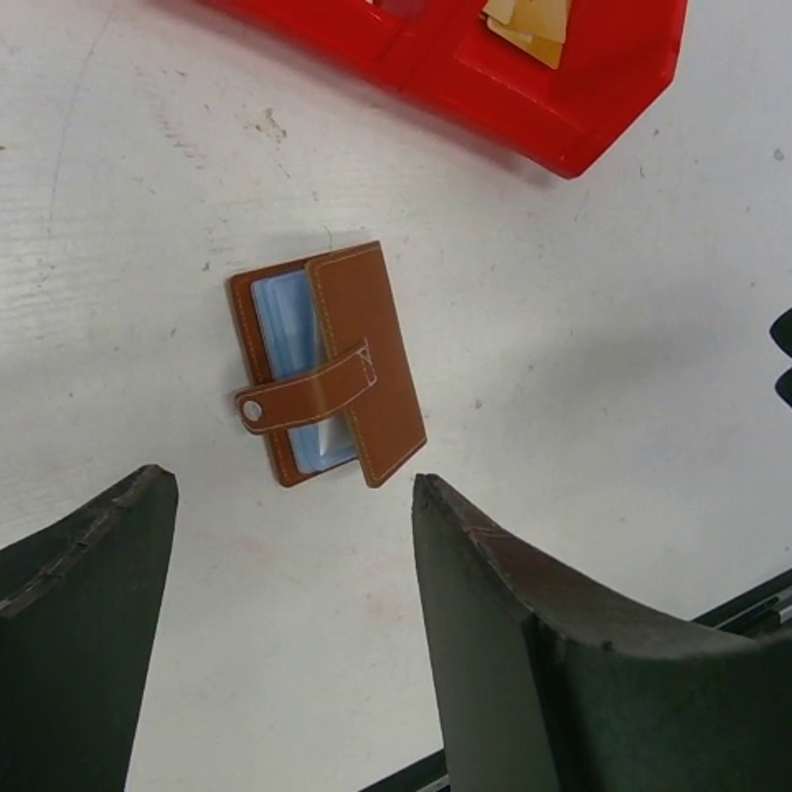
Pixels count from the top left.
### Is the tool tip left of the light blue credit card near 284,319?
No

### Is the tool tip left of the red three-compartment tray near 543,124?
Yes

### Is the gripper going to be short of the light blue credit card near 284,319 even after moving 0.08 m in the direction it points?
Yes

